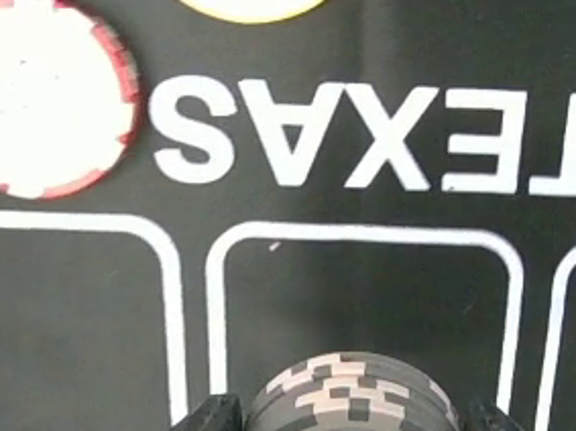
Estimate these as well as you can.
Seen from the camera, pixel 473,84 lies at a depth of 168mm.
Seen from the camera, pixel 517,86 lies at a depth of 167mm.
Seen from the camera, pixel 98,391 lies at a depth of 196mm.
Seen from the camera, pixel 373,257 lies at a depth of 180mm.
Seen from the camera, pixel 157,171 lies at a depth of 181mm.
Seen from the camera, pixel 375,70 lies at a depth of 170mm.
